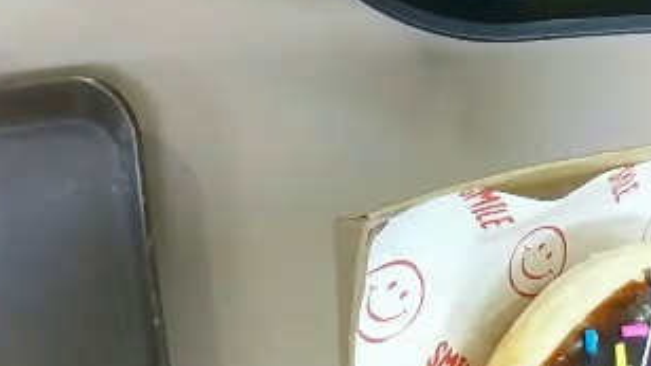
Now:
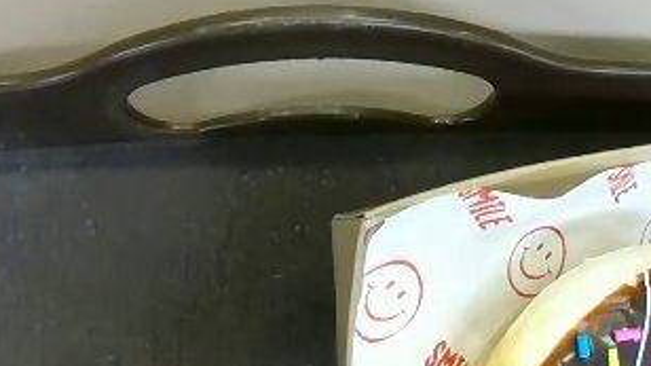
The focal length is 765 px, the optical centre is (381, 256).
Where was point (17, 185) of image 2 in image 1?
out of view
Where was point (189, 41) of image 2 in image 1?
out of view
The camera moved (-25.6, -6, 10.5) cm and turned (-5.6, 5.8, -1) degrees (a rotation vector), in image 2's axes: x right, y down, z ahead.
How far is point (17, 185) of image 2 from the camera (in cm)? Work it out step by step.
Match in image 1: out of view, so can't triangulate
Depth ≈ 18.3 cm
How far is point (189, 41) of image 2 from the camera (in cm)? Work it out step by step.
Match in image 1: out of view, so can't triangulate
Depth ≈ 14.4 cm
